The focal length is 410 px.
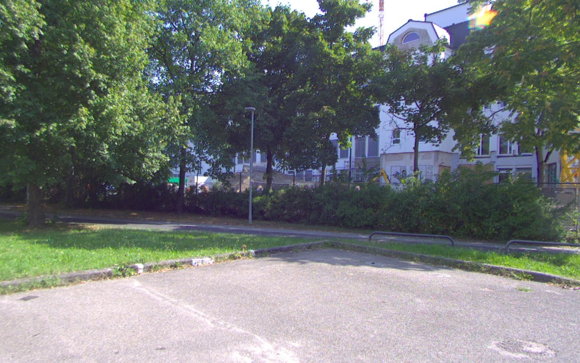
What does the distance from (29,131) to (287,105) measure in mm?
10785

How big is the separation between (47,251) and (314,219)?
1091 centimetres

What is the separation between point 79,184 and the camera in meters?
23.5

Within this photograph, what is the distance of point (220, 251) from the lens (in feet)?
26.7

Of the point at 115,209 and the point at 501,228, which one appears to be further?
the point at 115,209

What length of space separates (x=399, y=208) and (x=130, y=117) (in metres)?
9.46

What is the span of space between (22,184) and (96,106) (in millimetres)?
2842

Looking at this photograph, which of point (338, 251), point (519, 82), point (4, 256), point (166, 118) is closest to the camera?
point (4, 256)

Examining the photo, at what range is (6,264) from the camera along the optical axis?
5.95 m

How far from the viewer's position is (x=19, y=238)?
9.27m

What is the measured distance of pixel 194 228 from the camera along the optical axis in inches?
504

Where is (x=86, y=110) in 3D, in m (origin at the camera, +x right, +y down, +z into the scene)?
(-5.12, -1.74, 9.82)

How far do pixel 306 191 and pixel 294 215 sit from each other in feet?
3.67

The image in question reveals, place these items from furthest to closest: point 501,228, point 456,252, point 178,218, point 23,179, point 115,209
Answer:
point 115,209, point 178,218, point 501,228, point 23,179, point 456,252

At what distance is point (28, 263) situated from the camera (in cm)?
596

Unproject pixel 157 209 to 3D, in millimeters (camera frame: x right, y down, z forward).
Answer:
(-7301, 1488, 21909)

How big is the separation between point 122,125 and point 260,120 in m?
7.59

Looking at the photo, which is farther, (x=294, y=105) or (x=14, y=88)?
(x=294, y=105)

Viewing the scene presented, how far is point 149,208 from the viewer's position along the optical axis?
2238 cm

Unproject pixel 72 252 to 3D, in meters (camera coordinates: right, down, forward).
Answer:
(-4.31, 1.35, 7.65)

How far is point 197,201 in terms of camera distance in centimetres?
2007

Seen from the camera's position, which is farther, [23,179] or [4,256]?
[23,179]

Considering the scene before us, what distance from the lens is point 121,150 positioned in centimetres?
1196
